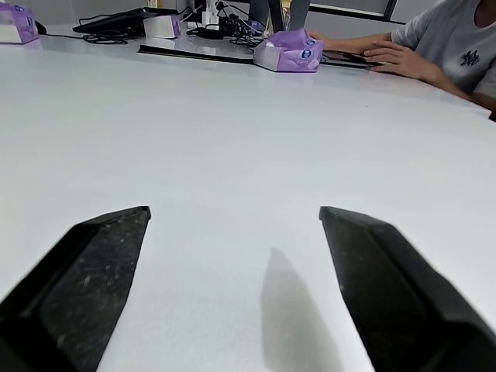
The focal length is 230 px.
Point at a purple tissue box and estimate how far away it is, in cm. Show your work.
Position in the image: (288, 50)
Edge pixels: (255, 50), (322, 50)
Size in pixels = 322 − 255 = 67 px
Actual size ≈ 13.5 cm
Distance from the camera = focal length × actual size / size in pixels = 230 × 13.5 / 67 = 46.3 cm
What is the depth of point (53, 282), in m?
0.05
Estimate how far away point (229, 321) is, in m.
0.09
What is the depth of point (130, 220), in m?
0.09
